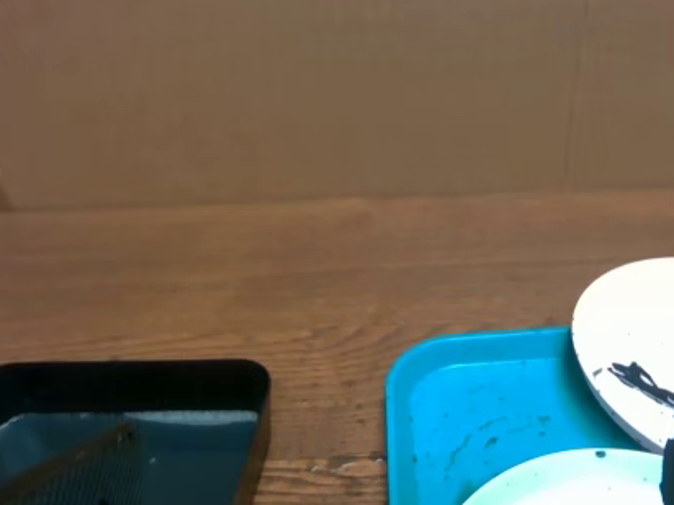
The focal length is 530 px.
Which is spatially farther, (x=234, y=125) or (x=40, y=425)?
(x=234, y=125)

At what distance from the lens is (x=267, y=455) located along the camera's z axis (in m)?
0.31

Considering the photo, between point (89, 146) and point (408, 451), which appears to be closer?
point (408, 451)

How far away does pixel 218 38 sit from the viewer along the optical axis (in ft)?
1.88

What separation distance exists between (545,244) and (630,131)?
19.2cm

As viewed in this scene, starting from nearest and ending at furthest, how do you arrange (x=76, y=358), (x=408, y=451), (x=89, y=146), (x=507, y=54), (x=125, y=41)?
(x=408, y=451)
(x=76, y=358)
(x=507, y=54)
(x=125, y=41)
(x=89, y=146)

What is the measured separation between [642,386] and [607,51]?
0.38 meters

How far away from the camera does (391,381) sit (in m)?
0.33

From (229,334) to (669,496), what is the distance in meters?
0.36

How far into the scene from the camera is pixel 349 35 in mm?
551

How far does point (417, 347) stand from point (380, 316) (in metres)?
0.07

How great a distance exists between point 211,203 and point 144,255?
0.430 feet

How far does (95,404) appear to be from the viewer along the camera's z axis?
34.7cm

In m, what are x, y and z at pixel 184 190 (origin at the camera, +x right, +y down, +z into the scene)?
(-0.179, -0.074, 0.662)

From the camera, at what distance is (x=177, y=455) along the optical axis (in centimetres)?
31.2

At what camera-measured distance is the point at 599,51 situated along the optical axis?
20.46 inches

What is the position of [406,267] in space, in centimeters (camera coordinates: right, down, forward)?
(6.4, 1.3, 47.7)

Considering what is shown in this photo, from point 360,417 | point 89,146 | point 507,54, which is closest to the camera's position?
point 360,417

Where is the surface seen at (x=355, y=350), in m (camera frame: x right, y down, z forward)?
(0.014, 0.070, 0.382)

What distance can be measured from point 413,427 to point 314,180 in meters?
0.38

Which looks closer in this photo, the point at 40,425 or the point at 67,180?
the point at 40,425

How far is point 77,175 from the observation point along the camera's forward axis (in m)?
0.67

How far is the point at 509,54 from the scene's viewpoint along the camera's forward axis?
53.5cm
